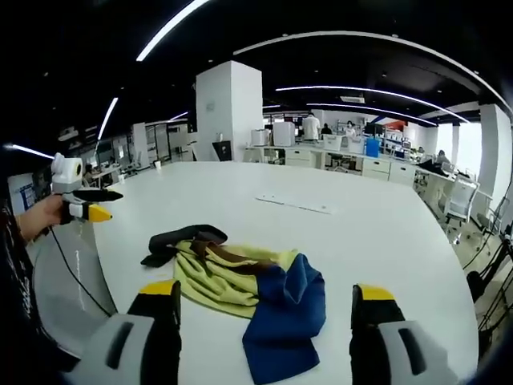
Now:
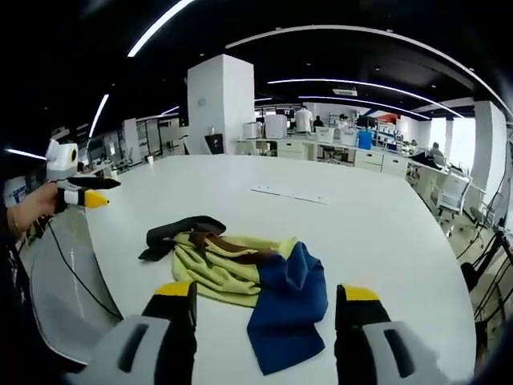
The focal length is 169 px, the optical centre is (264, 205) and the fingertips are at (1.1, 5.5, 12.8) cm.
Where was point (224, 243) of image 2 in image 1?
[225, 253]
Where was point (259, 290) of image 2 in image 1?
[257, 302]
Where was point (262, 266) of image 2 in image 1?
[261, 277]
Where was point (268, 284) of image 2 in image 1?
[266, 296]
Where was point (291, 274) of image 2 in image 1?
[289, 286]
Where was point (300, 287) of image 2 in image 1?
[297, 301]
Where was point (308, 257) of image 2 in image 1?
[308, 270]
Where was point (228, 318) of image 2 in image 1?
[225, 328]
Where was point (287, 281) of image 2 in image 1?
[284, 293]
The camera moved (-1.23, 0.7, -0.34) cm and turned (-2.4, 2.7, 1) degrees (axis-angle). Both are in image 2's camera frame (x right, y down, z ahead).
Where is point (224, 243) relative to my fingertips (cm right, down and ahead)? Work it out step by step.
In image 1: (225, 253)
Lens distortion: small
Corrected for the turn = (225, 253) rotated by (2.4, -2.7, -1) degrees = (218, 247)
Parallax in x = 218 - 224 = -6 px, too small to triangulate
Depth by eye ≈ 31.2 cm
Right of the camera ≈ -7.6 cm
Down from the camera ≈ 7.2 cm
From the fingertips = (right, down, depth) - fingertips = (-7.6, 7.2, 31.2) - (1.1, 5.5, 12.8) = (-8.7, 1.7, 18.4) cm
Between the fingers? no
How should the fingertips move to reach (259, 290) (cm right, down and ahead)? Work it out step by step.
In image 1: (257, 302)
Lens distortion: too large to triangulate
Depth by eye ≈ 24.5 cm
Right of the camera ≈ -0.8 cm
Down from the camera ≈ 13.6 cm
From the fingertips = (right, down, depth) - fingertips = (-0.8, 13.6, 24.5) - (1.1, 5.5, 12.8) = (-1.9, 8.1, 11.7) cm
Between the fingers? no
